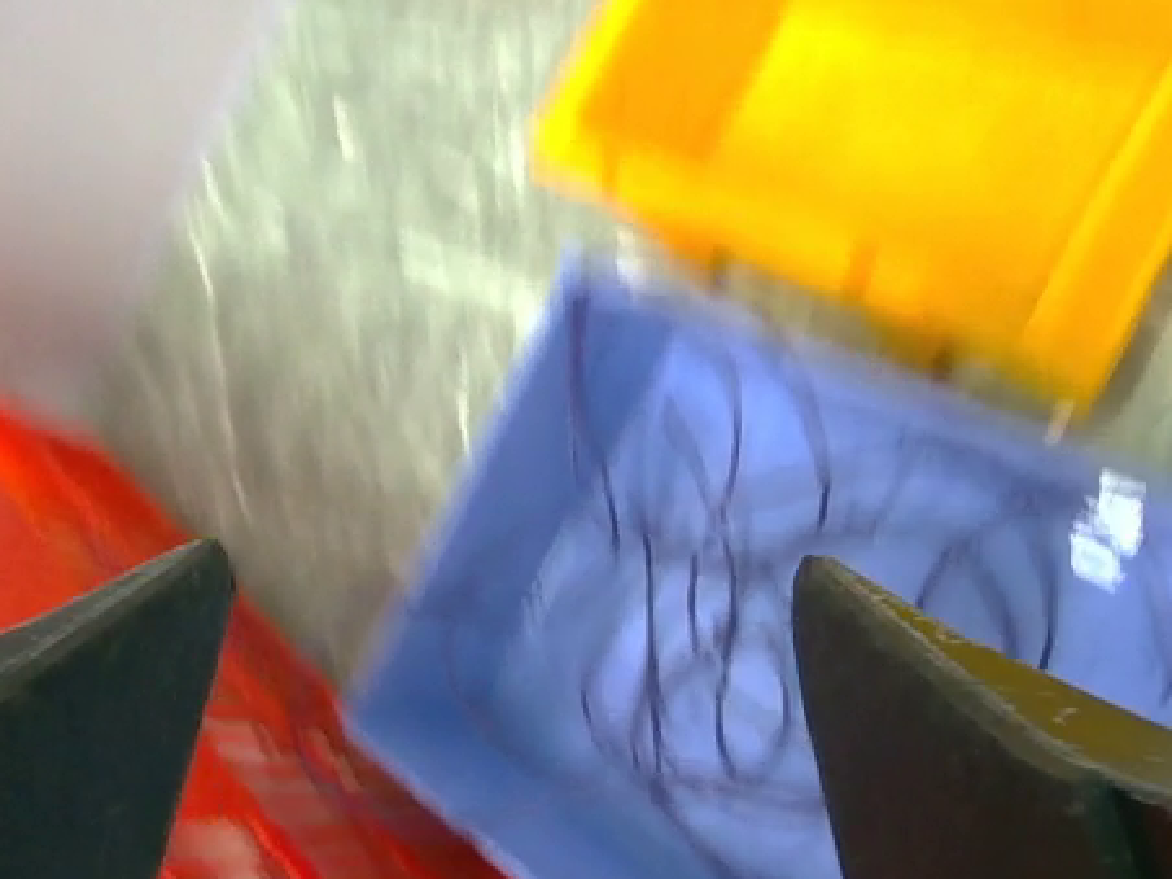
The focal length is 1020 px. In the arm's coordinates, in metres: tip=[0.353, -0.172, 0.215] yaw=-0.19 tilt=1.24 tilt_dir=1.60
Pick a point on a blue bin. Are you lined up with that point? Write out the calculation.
Blue bin: at (582, 683)
Going straight down, the gripper lands at: (878, 677)
Gap right in the image ~ -0.105 m
Gap up in the image ~ 0.001 m
Image right, in the arm's axes = (cos(yaw), sin(yaw)) = (cos(-0.19), sin(-0.19)) = (0.982, -0.189)
Image up, in the arm's axes = (-sin(yaw), cos(yaw)) = (0.189, 0.982)
Move = gap right * image right + gap up * image up = -0.105 * (0.982, -0.189) + 0.001 * (0.189, 0.982) = (-0.103, 0.021) m
Target = tip + move = (0.353, -0.172) + (-0.103, 0.021) = (0.250, -0.151) m
Distance to move = sqrt((-0.103)**2 + 0.021**2) = 0.105 m
Lined up (within 0.02 m)? 0.105 >= 0.02, so no
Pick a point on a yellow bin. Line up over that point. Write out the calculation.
Yellow bin: at (939, 94)
Going straight down, the gripper lands at: (878, 677)
Gap right in the image ~ 0.037 m
Gap up in the image ~ 0.193 m
Image right, in the arm's axes = (cos(yaw), sin(yaw)) = (cos(-0.19), sin(-0.19)) = (0.982, -0.189)
Image up, in the arm's axes = (-sin(yaw), cos(yaw)) = (0.189, 0.982)
Move = gap right * image right + gap up * image up = 0.037 * (0.982, -0.189) + 0.193 * (0.189, 0.982) = (0.073, 0.183) m
Target = tip + move = (0.353, -0.172) + (0.073, 0.183) = (0.426, 0.011) m
Distance to move = sqrt(0.073**2 + 0.183**2) = 0.197 m
Lined up before moving (within 0.02 m)? 0.197 >= 0.02, so no
